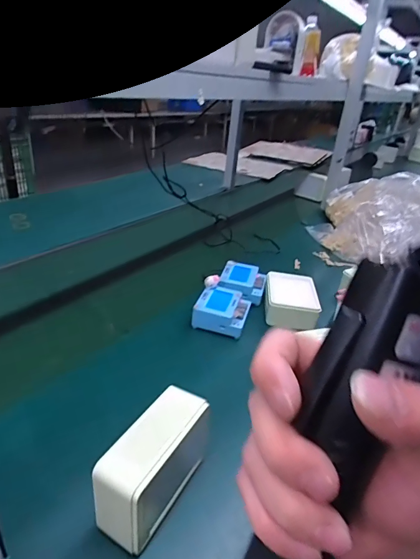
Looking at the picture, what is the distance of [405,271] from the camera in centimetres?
14.6

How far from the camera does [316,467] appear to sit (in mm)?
146

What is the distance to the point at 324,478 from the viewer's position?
145 millimetres

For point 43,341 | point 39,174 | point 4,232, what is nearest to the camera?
point 43,341

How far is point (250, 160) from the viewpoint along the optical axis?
90.25 inches

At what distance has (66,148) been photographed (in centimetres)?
211.0

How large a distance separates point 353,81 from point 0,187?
164.4cm

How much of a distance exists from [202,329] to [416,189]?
29.46 inches

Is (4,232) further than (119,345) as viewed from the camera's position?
Yes

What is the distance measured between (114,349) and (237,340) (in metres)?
0.240

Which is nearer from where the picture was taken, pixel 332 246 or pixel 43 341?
pixel 43 341

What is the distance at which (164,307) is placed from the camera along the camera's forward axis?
75.4cm

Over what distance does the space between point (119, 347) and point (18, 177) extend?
1.588 meters

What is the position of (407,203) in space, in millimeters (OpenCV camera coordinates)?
(567, -219, 1088)

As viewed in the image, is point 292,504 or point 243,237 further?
point 243,237

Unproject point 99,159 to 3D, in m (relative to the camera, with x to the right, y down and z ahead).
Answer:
(-0.638, -0.695, 2.189)

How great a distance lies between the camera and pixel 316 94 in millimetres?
1371

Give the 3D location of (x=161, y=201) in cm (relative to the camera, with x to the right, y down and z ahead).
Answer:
(-14.5, -23.2, 113.7)

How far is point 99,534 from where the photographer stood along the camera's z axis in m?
0.393

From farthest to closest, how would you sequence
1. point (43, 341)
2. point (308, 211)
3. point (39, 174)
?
point (39, 174) > point (308, 211) > point (43, 341)

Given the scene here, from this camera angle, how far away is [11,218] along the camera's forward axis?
3.717ft

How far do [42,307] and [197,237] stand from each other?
1.735ft

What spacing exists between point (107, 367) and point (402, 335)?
66.3 cm
